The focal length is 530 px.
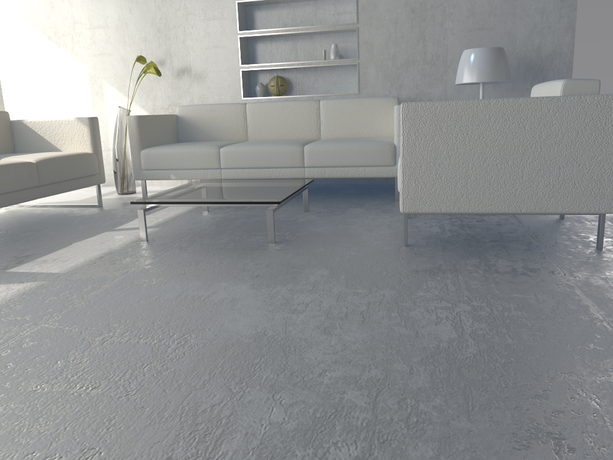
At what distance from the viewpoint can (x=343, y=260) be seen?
208 cm

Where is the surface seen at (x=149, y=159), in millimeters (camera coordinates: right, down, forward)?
(-1067, -478, 3604)

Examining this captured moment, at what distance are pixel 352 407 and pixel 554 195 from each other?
138cm

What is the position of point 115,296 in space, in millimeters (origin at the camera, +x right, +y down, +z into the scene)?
(-633, 220, 1762)

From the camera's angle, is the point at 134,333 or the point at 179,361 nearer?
the point at 179,361

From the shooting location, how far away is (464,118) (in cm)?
202

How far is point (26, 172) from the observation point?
285 cm

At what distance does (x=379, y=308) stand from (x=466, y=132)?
86cm

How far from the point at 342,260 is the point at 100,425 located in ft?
3.99

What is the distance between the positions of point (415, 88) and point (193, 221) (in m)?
2.02

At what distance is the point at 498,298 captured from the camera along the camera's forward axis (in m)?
1.61

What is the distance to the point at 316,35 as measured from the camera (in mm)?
4216

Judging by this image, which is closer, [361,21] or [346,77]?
[361,21]

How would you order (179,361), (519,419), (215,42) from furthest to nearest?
(215,42)
(179,361)
(519,419)

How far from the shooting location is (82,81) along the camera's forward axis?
4.49m

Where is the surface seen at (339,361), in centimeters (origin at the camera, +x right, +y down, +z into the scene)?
(8, 31, 124)

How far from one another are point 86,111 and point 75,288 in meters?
3.14

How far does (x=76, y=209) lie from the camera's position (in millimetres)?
3485

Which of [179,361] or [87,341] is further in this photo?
[87,341]

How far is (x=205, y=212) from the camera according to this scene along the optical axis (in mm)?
3202

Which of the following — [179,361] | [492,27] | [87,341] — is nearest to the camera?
[179,361]

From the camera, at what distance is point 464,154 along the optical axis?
205cm

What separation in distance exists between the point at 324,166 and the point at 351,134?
632mm
